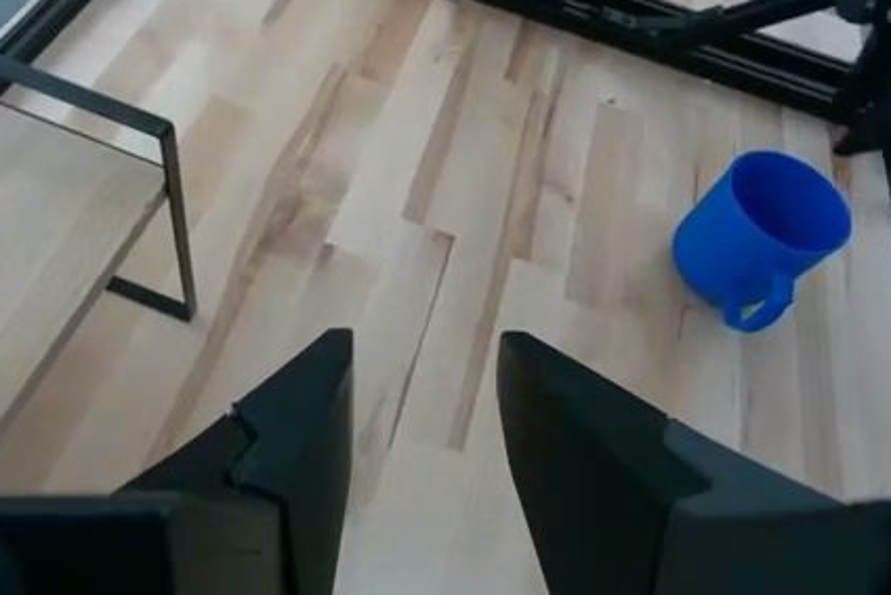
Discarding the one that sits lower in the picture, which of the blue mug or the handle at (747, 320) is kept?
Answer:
the blue mug
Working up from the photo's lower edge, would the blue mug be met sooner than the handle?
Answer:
no
